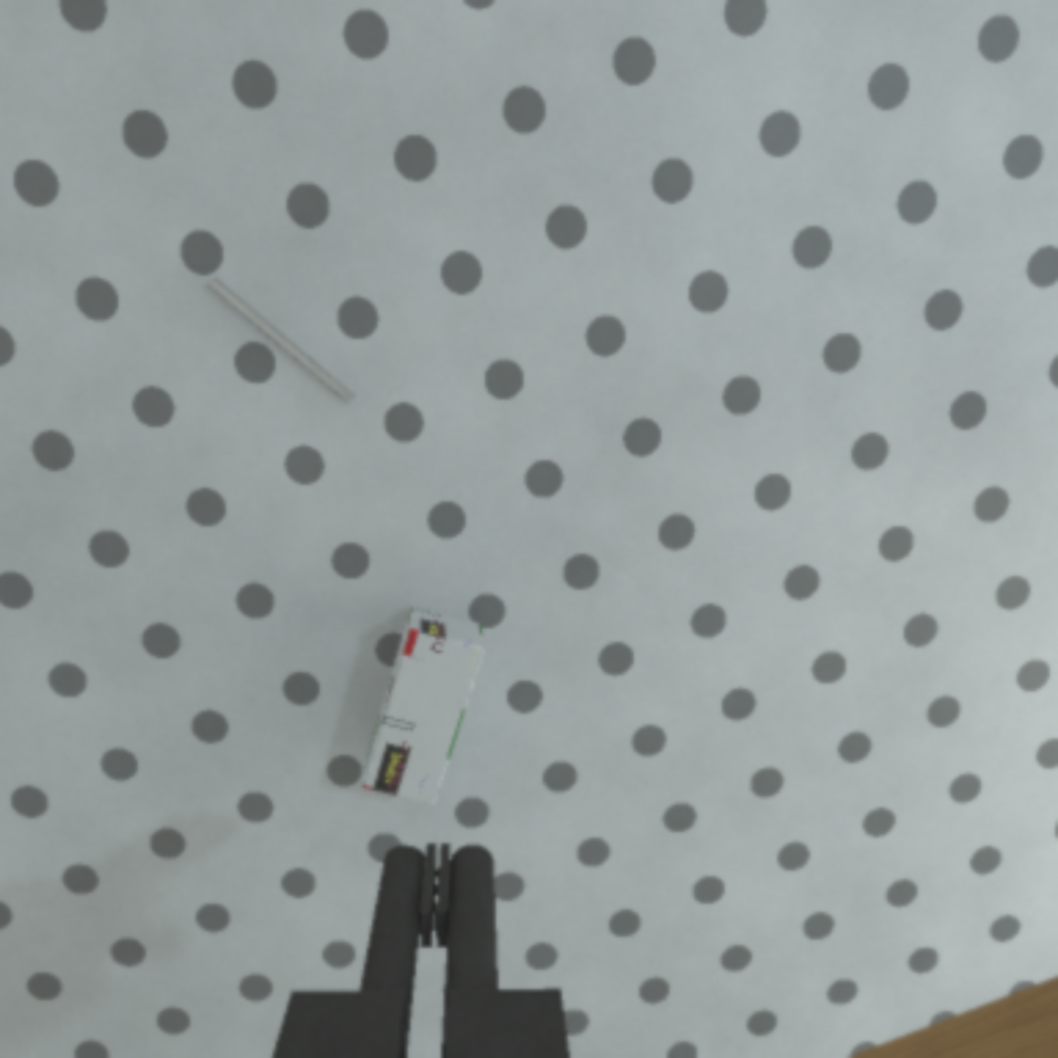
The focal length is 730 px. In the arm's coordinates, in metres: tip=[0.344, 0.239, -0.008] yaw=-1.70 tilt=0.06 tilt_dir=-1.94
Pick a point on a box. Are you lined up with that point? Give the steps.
Box: at (422, 706)
Going straight down, the gripper lands at: (437, 707)
Gap right in the picture ≈ -0.005 m
Gap up in the picture ≈ 0.000 m
Picture right, in the arm's axes = (cos(yaw), sin(yaw)) = (cos(-1.70), sin(-1.70)) = (-0.129, -0.992)
Picture up, in the arm's axes = (-sin(yaw), cos(yaw)) = (0.992, -0.129)
Move = gap right × picture right + gap up × picture up = -0.005 × (-0.129, -0.992) + 0.000 × (0.992, -0.129) = (0.001, 0.005) m
Target = tip + move = (0.344, 0.239) + (0.001, 0.005) = (0.345, 0.244) m
Distance to move = √(0.001² + 0.005²) = 0.005 m
Lined up (within 0.02 m)? 0.005 < 0.02, so yes
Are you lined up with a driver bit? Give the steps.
Driver bit: at (279, 340)
Going straight down, the gripper lands at: (437, 707)
Gap right in the picture ≈ -0.048 m
Gap up in the picture ≈ 0.123 m
Picture right, in the arm's axes = (cos(yaw), sin(yaw)) = (cos(-1.70), sin(-1.70)) = (-0.129, -0.992)
Picture up, in the arm's axes = (-sin(yaw), cos(yaw)) = (0.992, -0.129)
Move = gap right × picture right + gap up × picture up = -0.048 × (-0.129, -0.992) + 0.123 × (0.992, -0.129) = (0.128, 0.032) m
Target = tip + move = (0.344, 0.239) + (0.128, 0.032) = (0.472, 0.271) m
Distance to move = √(0.128² + 0.032²) = 0.132 m
Lined up (within 0.02 m)? 0.132 ≥ 0.02, so no
